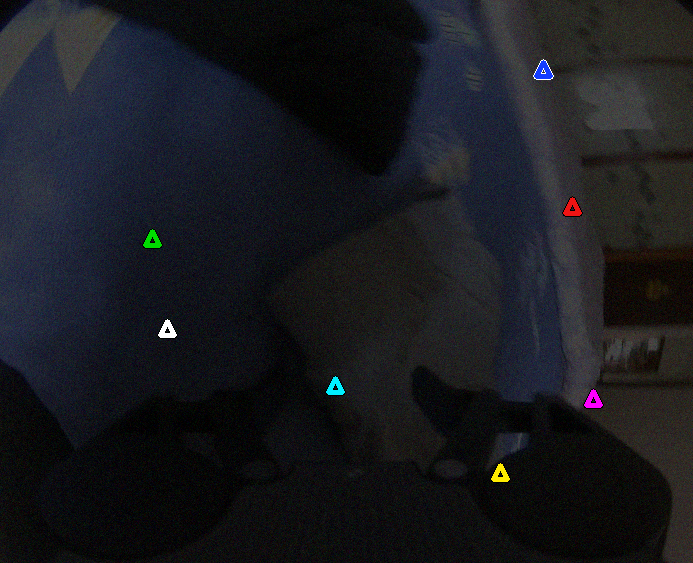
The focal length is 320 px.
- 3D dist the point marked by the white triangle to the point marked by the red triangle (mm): 976
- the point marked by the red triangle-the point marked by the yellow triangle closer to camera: point marked by the yellow triangle
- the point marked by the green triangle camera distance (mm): 92
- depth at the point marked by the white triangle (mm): 97
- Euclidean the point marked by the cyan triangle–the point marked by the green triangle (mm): 92
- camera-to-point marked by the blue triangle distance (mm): 780
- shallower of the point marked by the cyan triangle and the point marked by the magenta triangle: point marked by the cyan triangle
